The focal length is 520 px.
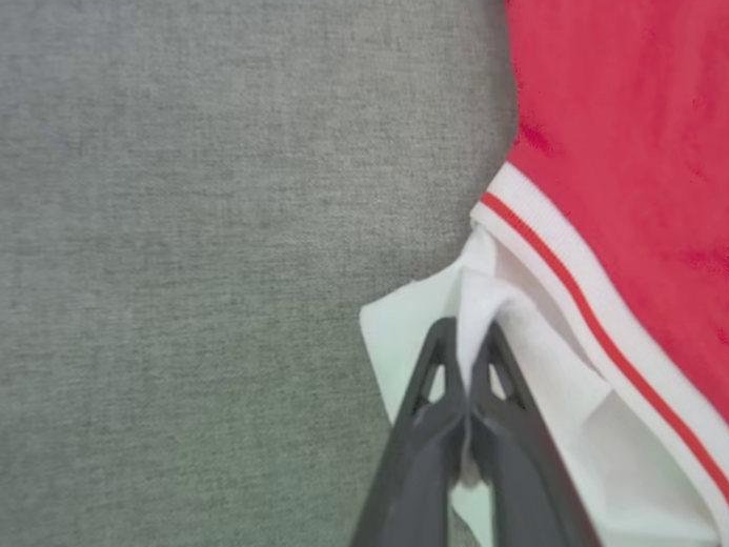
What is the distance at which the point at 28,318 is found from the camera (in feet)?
0.46

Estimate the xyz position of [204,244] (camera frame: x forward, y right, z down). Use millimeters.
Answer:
(145, -41, -8)

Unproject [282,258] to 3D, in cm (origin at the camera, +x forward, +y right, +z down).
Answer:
(14.6, -2.1, -0.4)

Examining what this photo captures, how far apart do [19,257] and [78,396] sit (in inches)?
1.45

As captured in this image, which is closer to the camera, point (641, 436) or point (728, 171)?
point (641, 436)

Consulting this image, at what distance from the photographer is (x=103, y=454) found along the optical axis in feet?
0.45

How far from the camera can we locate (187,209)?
146mm

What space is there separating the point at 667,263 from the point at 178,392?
14.1cm

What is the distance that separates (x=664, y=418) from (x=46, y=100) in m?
0.18

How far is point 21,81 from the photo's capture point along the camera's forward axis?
15.1cm

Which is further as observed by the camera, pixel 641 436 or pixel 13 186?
pixel 13 186

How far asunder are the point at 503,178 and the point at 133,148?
98mm

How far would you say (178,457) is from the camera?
13.9 cm

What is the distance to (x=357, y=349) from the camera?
0.14 metres

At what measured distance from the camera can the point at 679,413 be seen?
11.4cm

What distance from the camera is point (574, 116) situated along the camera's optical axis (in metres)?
0.15

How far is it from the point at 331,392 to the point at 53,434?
0.07 meters

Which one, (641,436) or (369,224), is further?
(369,224)

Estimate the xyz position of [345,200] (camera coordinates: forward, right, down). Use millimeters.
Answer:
(149, -5, -21)

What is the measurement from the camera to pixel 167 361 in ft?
0.46

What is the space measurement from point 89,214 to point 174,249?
22mm
